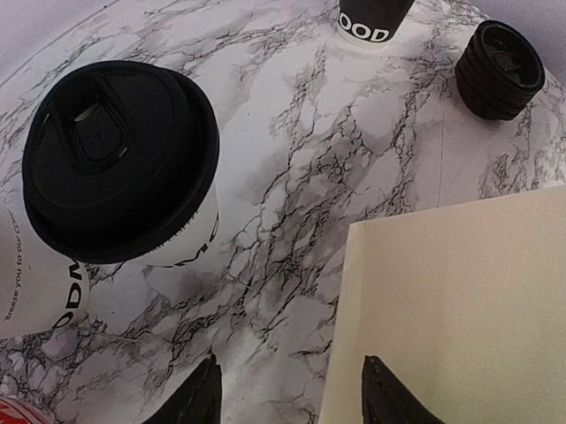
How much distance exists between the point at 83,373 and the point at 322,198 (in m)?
0.226

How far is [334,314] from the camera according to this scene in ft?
0.644

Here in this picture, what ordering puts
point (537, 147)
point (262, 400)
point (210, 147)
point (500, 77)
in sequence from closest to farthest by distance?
point (210, 147) → point (262, 400) → point (500, 77) → point (537, 147)

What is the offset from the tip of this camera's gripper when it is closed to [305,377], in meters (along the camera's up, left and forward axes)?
(-0.054, -0.010, 0.089)

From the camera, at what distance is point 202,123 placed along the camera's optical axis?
10.5 cm

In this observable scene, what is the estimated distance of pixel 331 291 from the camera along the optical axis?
20.1cm

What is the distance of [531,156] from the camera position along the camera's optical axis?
26.2cm

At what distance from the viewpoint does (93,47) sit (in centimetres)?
25.5

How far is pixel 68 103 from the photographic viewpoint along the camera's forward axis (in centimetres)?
9.4

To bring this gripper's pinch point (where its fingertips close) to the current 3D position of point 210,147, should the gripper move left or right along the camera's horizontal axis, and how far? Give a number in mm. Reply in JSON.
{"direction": "left", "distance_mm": 29}

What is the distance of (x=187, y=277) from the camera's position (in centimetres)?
19.5

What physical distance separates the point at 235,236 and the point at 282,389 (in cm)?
11.1

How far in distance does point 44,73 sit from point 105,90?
0.286 metres

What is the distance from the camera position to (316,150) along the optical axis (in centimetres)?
23.3

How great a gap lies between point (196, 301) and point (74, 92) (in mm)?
148

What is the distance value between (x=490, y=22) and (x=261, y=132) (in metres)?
0.267

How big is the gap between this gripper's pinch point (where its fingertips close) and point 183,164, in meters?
0.079

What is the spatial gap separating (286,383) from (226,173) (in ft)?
0.514

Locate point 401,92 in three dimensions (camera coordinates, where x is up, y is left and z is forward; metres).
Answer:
(0.124, -0.111, 0.264)

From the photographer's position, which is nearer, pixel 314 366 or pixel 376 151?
pixel 314 366

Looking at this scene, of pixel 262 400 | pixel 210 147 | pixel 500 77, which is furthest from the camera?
pixel 500 77

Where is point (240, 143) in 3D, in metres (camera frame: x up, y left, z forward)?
(0.059, 0.038, 0.229)

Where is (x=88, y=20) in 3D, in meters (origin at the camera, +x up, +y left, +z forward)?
(0.260, 0.263, 0.272)

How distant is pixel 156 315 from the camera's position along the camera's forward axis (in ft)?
0.605

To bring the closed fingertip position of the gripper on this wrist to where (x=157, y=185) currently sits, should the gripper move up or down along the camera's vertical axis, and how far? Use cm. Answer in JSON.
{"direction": "up", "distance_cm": 6.3}

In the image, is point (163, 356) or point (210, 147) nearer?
point (210, 147)

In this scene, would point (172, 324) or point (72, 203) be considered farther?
point (172, 324)
